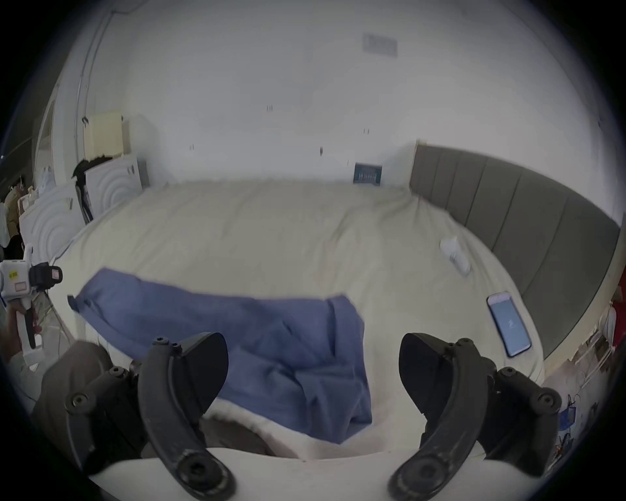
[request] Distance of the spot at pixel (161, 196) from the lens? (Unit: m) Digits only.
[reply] 0.82
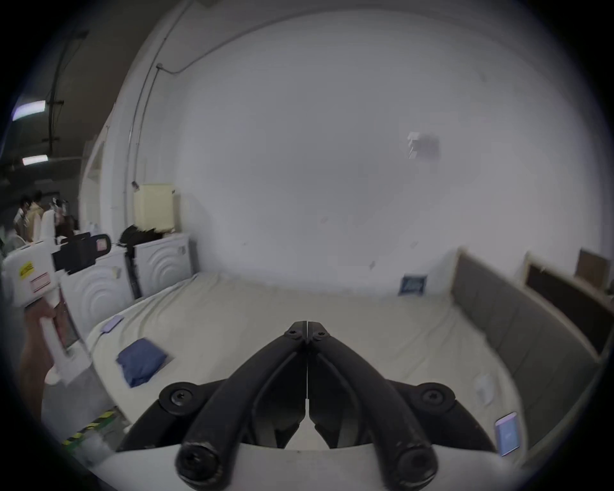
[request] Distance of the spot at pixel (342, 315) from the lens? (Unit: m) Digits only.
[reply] 0.94
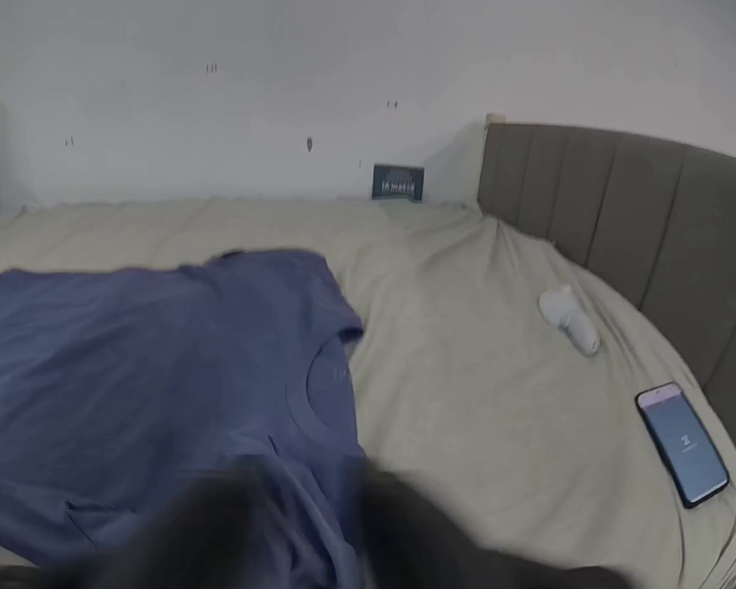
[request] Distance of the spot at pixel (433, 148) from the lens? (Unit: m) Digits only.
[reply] 1.15
